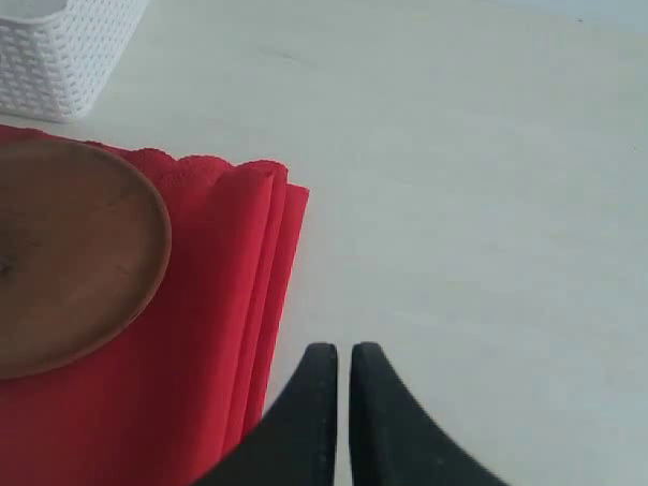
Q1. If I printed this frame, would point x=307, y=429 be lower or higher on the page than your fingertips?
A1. Lower

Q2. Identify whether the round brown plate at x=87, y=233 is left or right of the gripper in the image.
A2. Left

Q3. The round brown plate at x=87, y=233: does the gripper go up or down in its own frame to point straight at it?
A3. Down

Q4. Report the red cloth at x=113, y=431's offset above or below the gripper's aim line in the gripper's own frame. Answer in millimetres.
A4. Down: 107 millimetres

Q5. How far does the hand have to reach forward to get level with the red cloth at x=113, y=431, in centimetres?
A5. 11 centimetres

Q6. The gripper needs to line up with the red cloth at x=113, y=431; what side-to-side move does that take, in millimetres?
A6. Left: 108 millimetres

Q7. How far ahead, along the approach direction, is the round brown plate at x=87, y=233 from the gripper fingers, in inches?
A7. 7 inches

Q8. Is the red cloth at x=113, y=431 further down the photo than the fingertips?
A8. Yes

